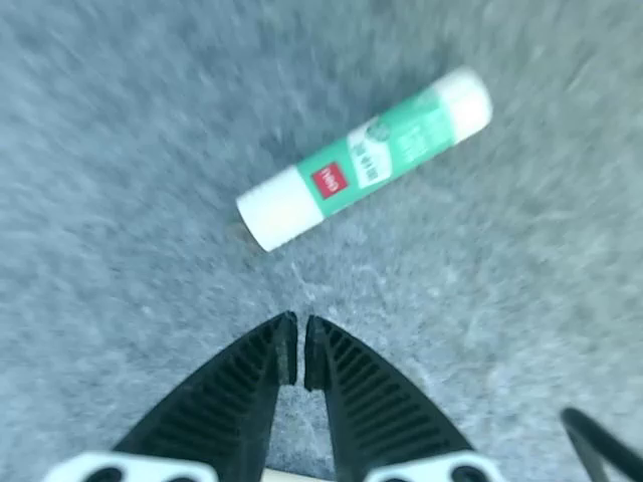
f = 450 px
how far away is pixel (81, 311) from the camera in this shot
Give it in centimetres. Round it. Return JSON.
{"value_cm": 16}

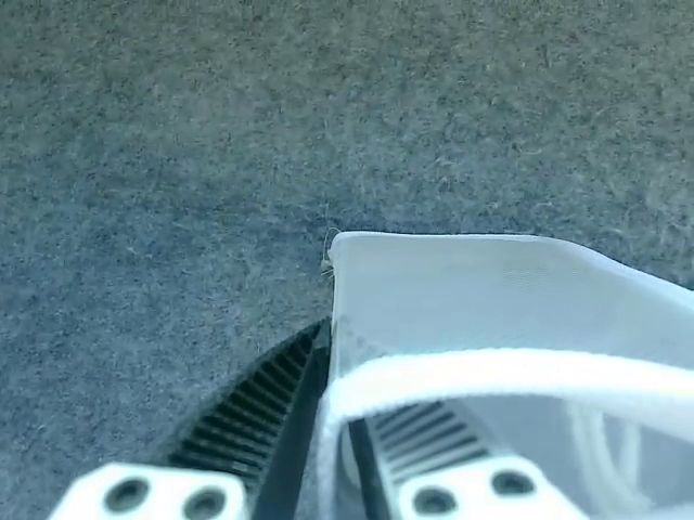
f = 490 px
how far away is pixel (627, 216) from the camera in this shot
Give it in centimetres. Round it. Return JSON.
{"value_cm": 28}

